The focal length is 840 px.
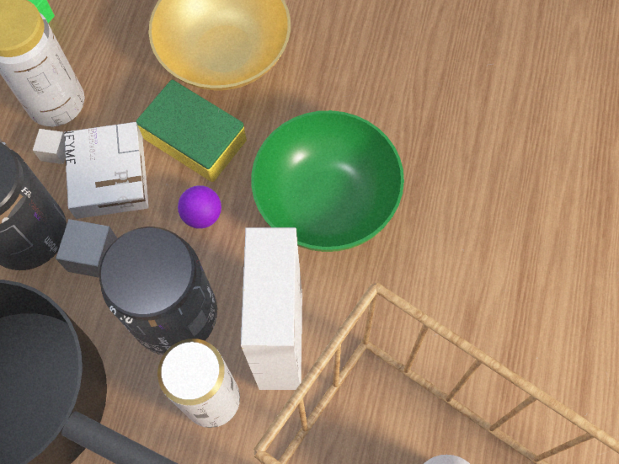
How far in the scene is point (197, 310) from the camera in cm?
72.2

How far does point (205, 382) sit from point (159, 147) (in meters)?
0.31

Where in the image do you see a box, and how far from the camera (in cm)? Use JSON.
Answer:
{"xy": [105, 170], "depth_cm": 83.8}

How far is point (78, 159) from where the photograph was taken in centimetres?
84.3

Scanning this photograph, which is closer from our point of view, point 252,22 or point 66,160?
point 66,160

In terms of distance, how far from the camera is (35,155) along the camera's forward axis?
2.884ft

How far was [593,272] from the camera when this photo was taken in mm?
821

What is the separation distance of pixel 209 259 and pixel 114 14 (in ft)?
1.03

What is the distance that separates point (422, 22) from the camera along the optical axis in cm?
92.9

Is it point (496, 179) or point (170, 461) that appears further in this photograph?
point (496, 179)

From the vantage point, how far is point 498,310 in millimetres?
809

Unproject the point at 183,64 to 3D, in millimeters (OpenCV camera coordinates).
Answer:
(-136, -181, 902)

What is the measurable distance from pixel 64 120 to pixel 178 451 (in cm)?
36.4

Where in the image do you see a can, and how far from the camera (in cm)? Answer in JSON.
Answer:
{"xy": [199, 382], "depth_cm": 65.6}

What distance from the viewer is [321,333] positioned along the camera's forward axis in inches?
31.69

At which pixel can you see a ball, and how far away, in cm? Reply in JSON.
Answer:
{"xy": [199, 207], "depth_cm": 81.0}

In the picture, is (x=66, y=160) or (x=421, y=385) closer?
(x=421, y=385)

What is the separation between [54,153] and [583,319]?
1.805ft

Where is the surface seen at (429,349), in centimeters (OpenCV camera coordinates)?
(11.4, 11.2, 79.7)

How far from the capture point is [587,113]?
88.4 centimetres
